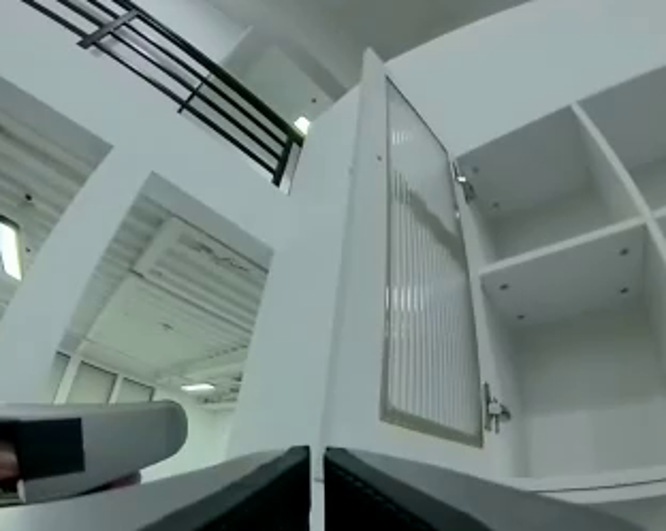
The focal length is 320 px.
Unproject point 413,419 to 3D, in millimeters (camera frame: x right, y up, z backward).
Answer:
(67, -124, -242)

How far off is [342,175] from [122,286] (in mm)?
2195

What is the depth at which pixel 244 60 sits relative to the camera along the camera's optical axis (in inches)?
136.86

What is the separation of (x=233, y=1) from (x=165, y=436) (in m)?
4.203

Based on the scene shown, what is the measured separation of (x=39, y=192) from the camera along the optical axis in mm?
1821

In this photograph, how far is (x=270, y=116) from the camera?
253.2 cm

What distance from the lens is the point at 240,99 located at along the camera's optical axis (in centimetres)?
250.9

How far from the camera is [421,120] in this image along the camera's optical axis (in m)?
0.594

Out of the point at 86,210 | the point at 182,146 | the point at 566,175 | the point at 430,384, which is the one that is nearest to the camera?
the point at 430,384

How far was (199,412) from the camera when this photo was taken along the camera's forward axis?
5.496m

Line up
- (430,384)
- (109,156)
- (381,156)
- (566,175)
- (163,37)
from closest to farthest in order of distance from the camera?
(430,384) → (381,156) → (566,175) → (109,156) → (163,37)

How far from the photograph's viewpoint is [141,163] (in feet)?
4.386

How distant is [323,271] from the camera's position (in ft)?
4.435

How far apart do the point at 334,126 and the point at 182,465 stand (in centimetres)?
601.3

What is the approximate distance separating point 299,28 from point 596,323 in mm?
4082

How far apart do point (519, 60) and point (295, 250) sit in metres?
1.326

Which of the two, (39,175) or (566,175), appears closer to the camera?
(566,175)

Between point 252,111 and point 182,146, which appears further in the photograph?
point 252,111

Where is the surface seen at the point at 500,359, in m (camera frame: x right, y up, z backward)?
(0.271, -0.146, -0.475)

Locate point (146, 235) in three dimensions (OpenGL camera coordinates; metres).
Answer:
(-1.304, 0.230, -2.059)

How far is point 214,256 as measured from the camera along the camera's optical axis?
89.72 inches

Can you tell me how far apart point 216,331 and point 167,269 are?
1235mm
